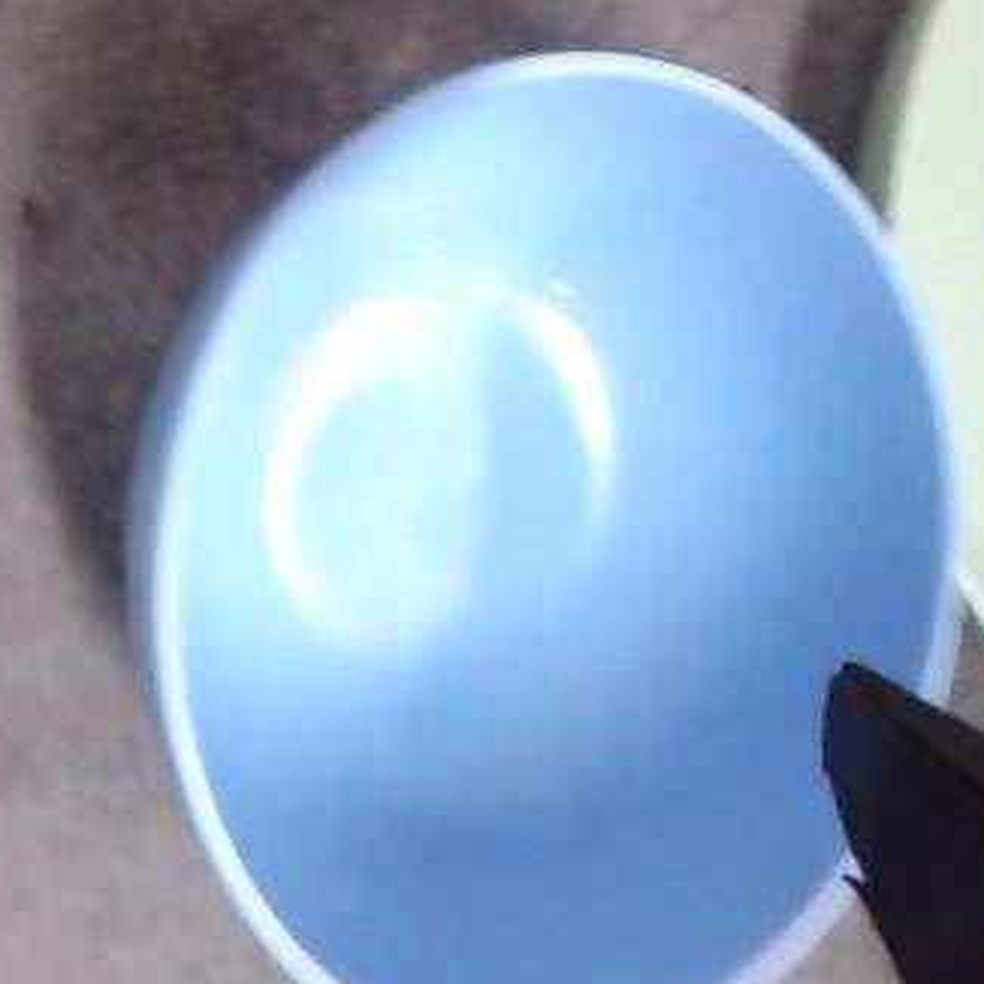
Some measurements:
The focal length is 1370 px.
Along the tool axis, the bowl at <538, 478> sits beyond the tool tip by one hundred nineteen millimetres.
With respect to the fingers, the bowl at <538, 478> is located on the right.
